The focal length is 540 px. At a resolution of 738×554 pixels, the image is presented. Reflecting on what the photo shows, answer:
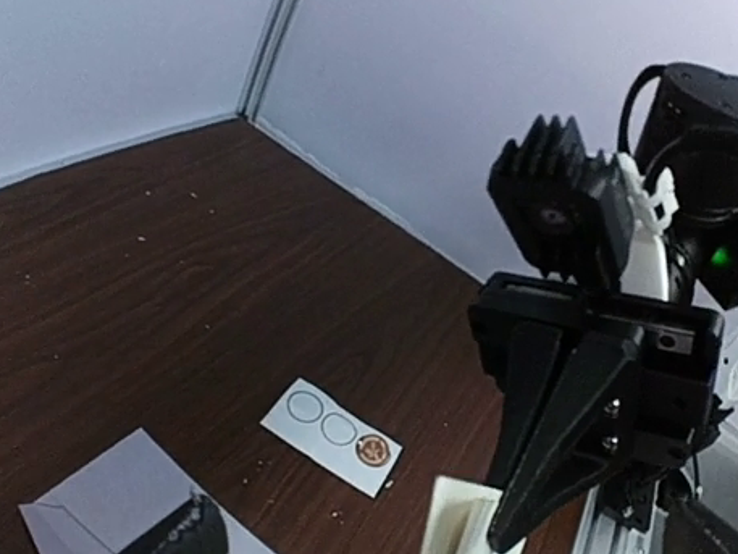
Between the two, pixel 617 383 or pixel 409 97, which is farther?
pixel 409 97

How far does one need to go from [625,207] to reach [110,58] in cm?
65.1

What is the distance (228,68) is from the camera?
803 mm

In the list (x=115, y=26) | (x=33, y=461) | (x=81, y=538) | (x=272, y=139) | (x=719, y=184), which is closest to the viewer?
(x=719, y=184)

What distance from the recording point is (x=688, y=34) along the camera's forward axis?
0.534 metres

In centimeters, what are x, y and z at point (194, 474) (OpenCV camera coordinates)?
(-13.7, 15.1, 39.1)

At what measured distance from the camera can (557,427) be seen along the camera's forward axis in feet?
0.538

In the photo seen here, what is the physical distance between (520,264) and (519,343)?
60.5cm

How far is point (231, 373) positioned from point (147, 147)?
1.233 feet

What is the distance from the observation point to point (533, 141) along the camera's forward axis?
14.4cm

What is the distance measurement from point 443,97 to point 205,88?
0.366m

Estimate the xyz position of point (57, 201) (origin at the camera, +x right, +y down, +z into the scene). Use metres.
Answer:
(-0.354, -0.080, 0.546)

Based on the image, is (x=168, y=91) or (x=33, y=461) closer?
(x=33, y=461)

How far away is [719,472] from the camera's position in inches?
23.49

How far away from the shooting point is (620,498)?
0.504m

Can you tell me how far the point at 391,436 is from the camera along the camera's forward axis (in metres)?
0.489

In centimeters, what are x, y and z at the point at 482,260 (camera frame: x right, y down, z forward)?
(16.9, -2.4, 79.9)

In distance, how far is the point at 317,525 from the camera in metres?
0.395

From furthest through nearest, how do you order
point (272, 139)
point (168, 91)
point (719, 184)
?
point (272, 139) > point (168, 91) > point (719, 184)

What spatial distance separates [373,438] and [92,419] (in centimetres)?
24.3

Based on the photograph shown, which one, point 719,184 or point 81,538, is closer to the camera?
point 719,184

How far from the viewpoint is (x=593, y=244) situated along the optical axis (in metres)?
0.153

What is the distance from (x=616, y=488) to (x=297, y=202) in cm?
52.8
